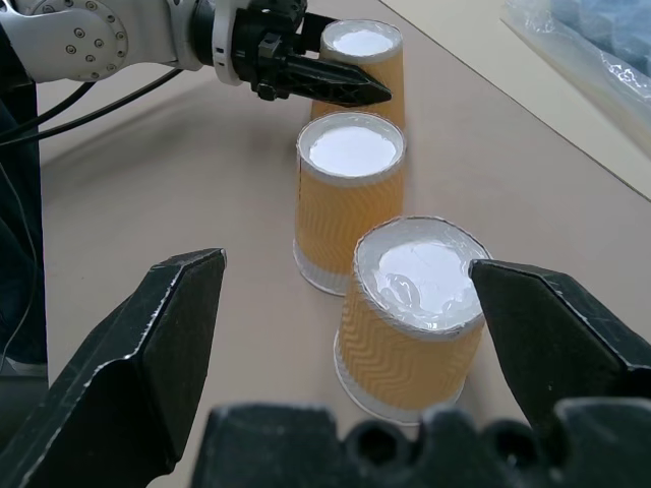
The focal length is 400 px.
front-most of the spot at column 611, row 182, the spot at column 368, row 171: The spot at column 368, row 171.
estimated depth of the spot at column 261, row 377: 8 inches.
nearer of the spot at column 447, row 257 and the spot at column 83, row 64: The spot at column 447, row 257.
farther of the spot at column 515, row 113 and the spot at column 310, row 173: The spot at column 515, row 113.
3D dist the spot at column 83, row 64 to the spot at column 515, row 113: 13 inches.
